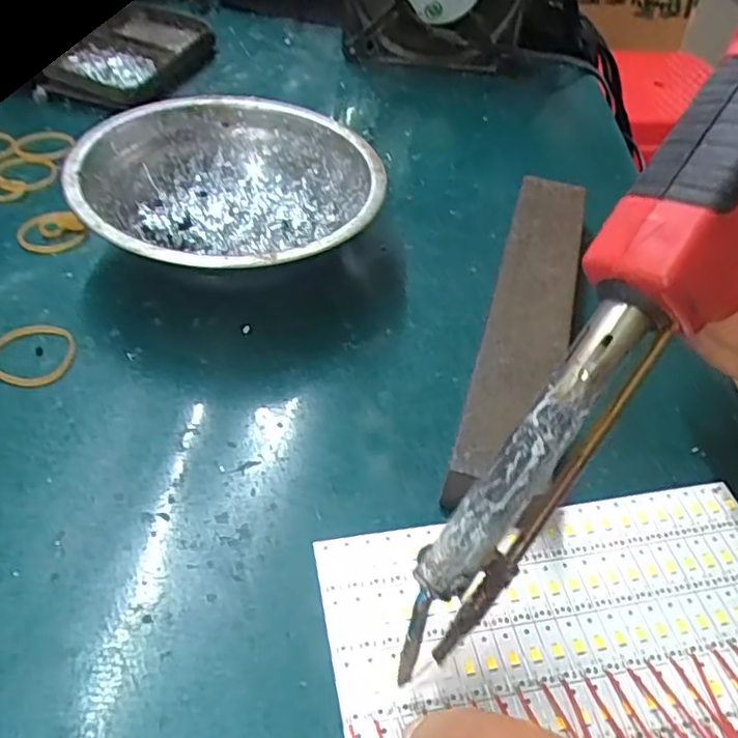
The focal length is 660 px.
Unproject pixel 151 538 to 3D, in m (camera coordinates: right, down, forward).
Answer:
(-0.065, 0.051, 0.198)

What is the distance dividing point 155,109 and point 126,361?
127 mm

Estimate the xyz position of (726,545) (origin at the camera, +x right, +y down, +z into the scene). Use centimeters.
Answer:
(11.4, 5.6, 21.0)

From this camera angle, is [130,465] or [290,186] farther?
[290,186]

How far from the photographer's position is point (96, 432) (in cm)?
22.4

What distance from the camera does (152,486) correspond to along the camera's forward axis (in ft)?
0.691

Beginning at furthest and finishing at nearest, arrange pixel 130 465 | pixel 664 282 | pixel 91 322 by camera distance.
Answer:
pixel 91 322 > pixel 130 465 > pixel 664 282

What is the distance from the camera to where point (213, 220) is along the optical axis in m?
0.271

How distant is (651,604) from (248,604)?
11.8 centimetres

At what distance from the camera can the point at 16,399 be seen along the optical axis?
0.755 ft

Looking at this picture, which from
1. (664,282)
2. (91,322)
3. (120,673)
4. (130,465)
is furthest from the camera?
(91,322)

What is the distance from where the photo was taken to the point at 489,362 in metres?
0.234

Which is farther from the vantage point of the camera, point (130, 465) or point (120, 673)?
point (130, 465)

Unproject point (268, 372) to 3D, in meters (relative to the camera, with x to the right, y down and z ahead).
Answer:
(-0.038, 0.001, 0.249)

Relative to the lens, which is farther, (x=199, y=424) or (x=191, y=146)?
(x=191, y=146)

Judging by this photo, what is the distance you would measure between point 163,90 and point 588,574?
36.4 centimetres

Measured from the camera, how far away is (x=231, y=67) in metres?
0.430

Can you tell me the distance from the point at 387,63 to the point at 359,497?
340 mm

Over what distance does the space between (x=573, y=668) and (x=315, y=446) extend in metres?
0.103

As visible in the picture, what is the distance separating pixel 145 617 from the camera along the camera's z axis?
0.181m

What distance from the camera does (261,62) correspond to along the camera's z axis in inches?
17.38

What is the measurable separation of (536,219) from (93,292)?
0.650ft

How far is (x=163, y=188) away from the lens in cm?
30.8
